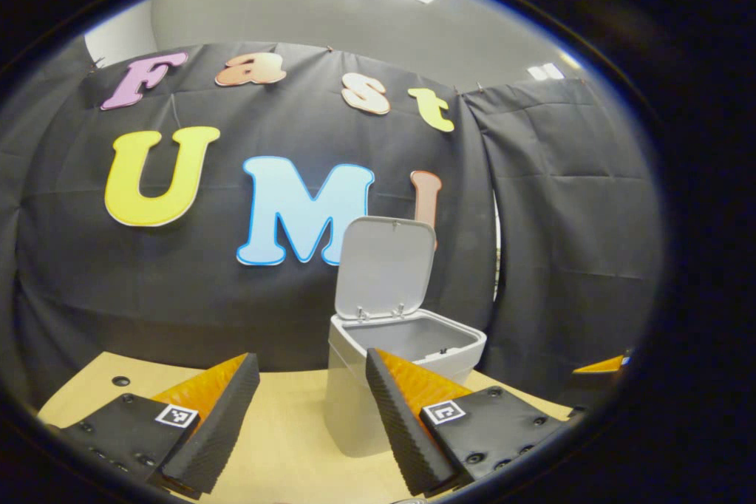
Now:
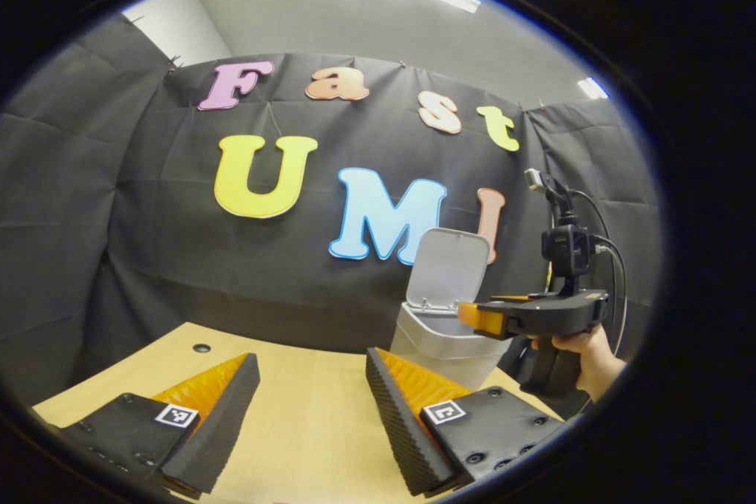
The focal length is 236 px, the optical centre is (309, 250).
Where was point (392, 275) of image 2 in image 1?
[317, 280]
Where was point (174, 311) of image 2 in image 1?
[90, 340]
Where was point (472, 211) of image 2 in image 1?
[405, 197]
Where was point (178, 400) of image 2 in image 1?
on the gripper
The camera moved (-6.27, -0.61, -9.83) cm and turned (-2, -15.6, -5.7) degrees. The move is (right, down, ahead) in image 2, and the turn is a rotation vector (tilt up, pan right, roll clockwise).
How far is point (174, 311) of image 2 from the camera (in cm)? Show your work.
In image 1: (90, 340)
Lens distortion: too large to triangulate
Estimated depth ≈ 57.5 cm
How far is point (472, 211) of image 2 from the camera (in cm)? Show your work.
In image 1: (405, 197)
Lens distortion: too large to triangulate
Estimated depth ≈ 50.9 cm
